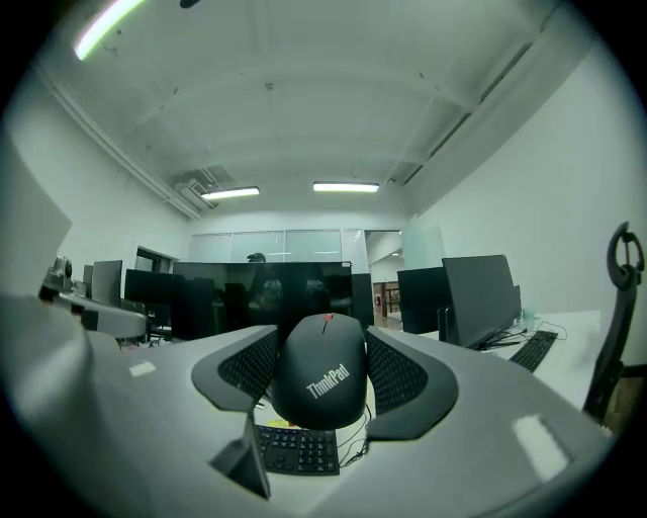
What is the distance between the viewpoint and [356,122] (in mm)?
1966

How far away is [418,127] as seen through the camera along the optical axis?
58.54 inches

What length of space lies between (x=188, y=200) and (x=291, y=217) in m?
2.426

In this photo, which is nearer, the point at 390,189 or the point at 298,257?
the point at 298,257

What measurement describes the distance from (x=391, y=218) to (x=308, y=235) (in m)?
1.895

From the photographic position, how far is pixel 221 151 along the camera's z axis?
7.242 feet

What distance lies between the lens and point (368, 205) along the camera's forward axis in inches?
128.43

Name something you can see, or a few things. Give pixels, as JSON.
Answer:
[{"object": "mouse", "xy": [321, 381]}, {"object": "keyboard", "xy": [293, 450]}]

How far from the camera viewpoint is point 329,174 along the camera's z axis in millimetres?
3218

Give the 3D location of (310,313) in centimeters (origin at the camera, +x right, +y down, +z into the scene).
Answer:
(-3.8, 16.3, 40.1)

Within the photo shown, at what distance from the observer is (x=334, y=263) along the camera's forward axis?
43.4 centimetres

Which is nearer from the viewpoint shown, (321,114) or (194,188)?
(321,114)

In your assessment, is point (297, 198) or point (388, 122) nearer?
point (388, 122)

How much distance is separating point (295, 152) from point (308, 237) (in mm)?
1608

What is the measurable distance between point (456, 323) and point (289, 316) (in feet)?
1.886

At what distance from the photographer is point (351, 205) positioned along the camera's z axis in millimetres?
3242

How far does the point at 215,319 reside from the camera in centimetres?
38.2

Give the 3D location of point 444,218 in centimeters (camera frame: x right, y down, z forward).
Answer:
(210.2, -63.4, 223.8)
